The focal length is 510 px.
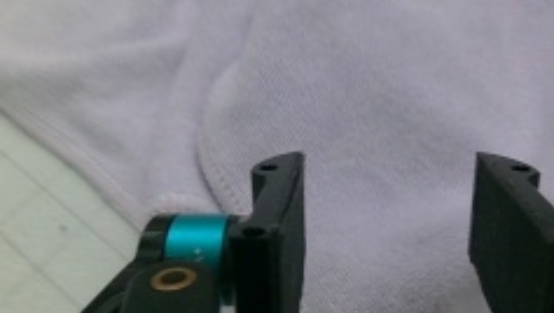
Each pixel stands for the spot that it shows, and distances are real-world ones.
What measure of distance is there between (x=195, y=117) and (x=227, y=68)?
23 millimetres

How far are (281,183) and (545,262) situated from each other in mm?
46

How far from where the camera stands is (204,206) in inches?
6.93

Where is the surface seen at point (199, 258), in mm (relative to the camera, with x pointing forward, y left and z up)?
(82, 12, -16)

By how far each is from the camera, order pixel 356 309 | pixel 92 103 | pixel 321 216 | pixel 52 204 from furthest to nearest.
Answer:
pixel 92 103 > pixel 52 204 > pixel 321 216 > pixel 356 309

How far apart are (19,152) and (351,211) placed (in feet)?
0.413

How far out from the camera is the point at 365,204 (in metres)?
0.167

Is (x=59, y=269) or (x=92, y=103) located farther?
(x=92, y=103)

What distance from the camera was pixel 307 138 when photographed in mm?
178

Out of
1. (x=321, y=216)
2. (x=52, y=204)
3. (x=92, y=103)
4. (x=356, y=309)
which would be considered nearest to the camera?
(x=356, y=309)

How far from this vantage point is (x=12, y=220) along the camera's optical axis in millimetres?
186

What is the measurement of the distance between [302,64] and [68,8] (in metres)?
0.119

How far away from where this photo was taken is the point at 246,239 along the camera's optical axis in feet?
0.248

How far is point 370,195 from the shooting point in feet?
0.551

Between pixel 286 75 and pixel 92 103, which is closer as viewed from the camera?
pixel 286 75

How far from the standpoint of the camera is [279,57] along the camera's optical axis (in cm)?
19.1

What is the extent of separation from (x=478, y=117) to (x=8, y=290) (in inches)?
6.55

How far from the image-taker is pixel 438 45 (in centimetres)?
18.9

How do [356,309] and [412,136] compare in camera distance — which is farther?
[412,136]

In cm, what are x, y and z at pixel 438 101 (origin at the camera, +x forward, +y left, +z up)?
(17.7, -5.8, 2.0)

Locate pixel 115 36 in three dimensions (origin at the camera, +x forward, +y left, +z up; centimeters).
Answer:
(23.0, 6.8, 5.2)

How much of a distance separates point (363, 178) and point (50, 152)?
0.117m

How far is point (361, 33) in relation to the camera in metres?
0.193
